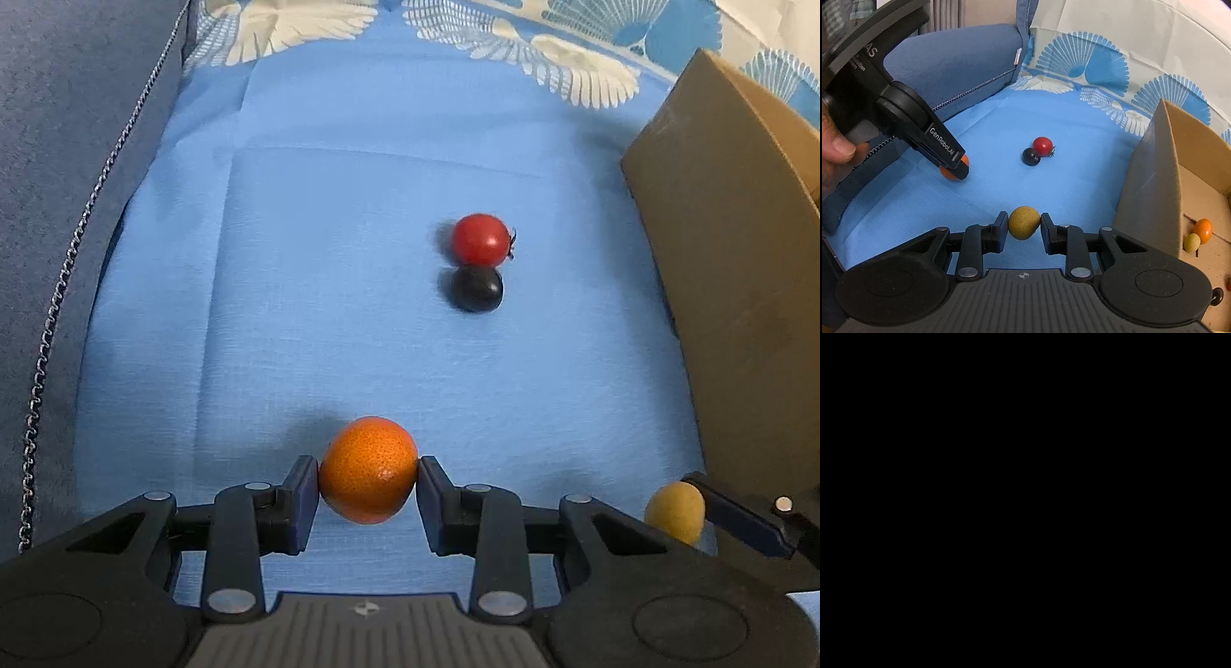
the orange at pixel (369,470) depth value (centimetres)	13.6
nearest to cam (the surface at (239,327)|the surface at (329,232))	surface at (239,327)
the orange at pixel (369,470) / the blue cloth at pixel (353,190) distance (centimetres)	18.1
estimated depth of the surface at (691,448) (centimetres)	24.3
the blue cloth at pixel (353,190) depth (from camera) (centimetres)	26.3
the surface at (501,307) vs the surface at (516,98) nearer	surface at (501,307)
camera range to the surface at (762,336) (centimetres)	20.7
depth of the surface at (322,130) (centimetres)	28.0
